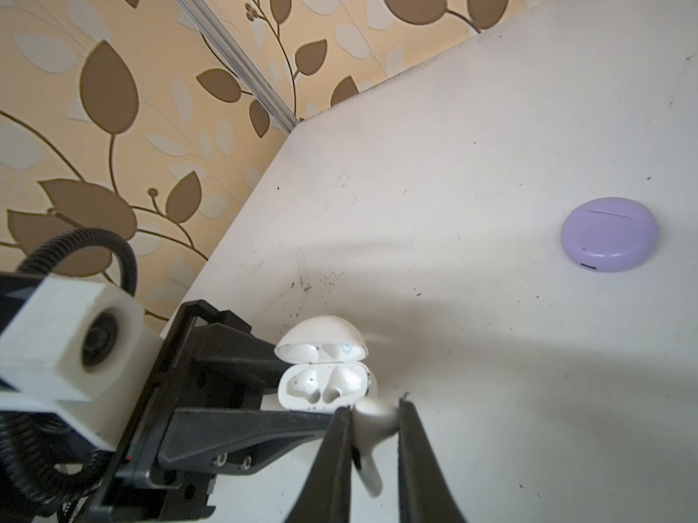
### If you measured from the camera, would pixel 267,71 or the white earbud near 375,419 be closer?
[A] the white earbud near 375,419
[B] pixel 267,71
A

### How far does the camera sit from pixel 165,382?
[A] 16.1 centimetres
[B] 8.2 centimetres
A

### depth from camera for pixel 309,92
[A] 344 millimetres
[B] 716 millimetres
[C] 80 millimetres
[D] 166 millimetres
B

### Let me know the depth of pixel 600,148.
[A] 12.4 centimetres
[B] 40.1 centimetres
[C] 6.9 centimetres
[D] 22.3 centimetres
D

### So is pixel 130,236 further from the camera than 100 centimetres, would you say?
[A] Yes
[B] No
B

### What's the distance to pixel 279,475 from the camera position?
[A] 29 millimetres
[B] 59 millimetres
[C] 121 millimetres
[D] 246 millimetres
D

